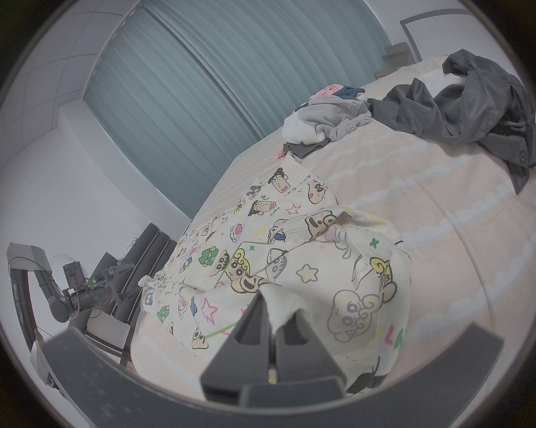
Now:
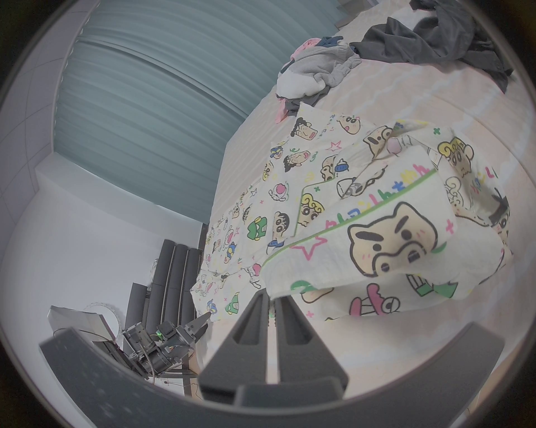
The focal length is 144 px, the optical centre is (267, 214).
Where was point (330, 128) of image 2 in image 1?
[300, 188]
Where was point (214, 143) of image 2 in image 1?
[226, 151]
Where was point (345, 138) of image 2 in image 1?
[305, 205]
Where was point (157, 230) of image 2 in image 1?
[147, 212]
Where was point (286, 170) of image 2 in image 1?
[249, 214]
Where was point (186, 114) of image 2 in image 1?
[210, 115]
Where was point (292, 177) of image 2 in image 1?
[250, 223]
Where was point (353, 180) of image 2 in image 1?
[283, 252]
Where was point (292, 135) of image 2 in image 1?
[269, 182]
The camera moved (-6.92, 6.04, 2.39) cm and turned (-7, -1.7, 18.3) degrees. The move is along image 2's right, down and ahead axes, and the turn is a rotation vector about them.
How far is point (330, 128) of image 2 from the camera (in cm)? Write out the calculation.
Match in image 1: (300, 188)
Lens distortion: too large to triangulate
Depth by eye ~ 22.2 cm
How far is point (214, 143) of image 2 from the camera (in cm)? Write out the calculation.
Match in image 1: (226, 151)
Lens distortion: too large to triangulate
Depth by eye ~ 142.8 cm
